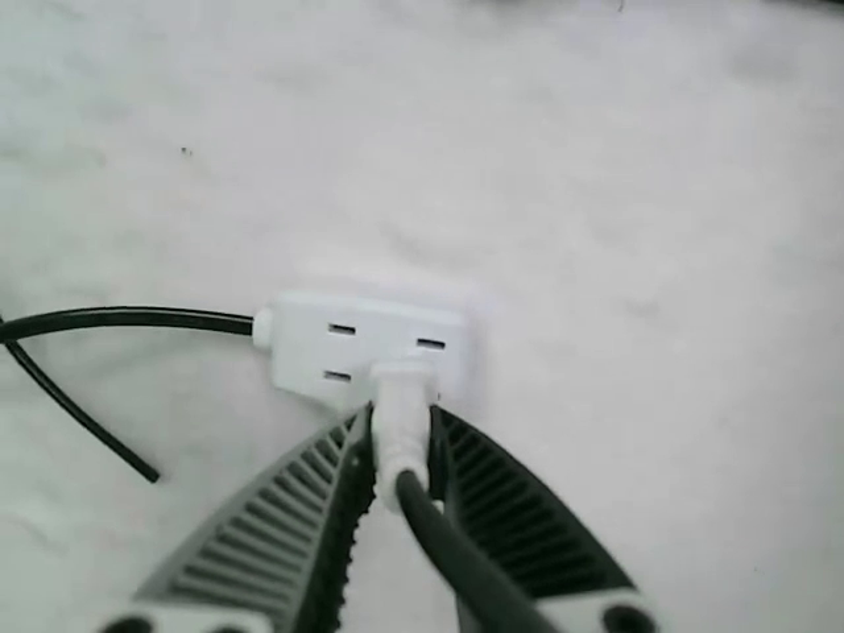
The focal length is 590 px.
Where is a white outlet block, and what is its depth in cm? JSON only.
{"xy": [323, 339], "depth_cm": 16.5}
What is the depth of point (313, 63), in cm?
16.2
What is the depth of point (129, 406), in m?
0.191
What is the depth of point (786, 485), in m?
0.160
